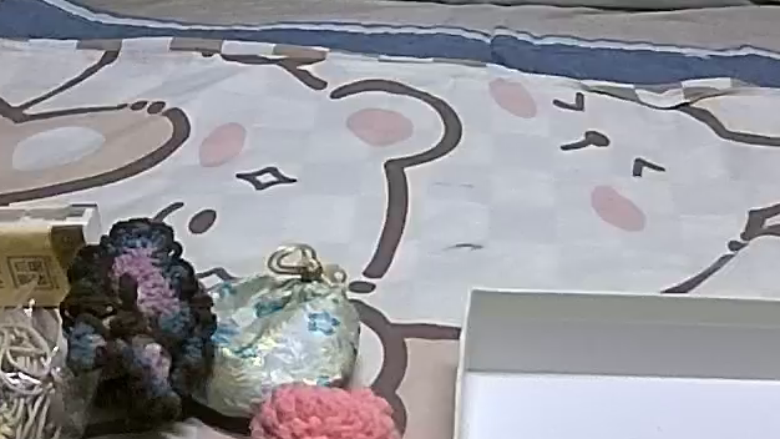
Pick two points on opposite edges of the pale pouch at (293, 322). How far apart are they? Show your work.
Actual size: about 7.1 cm
Opposite edges: (213, 350), (355, 302)
Apparent size = sqrt((355 - 213)^2 + (350 - 302)^2) = 150 px
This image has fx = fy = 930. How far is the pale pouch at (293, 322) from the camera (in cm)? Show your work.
Distance from the camera = focal length * actual size / apparent size = 930 * 7.1 / 150 = 44.0 cm
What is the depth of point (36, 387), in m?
0.390
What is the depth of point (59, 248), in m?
0.465
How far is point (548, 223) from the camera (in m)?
0.550
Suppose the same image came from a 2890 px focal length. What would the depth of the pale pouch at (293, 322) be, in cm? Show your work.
Distance from the camera = focal length * actual size / apparent size = 2890 * 7.1 / 150 = 136.8 cm
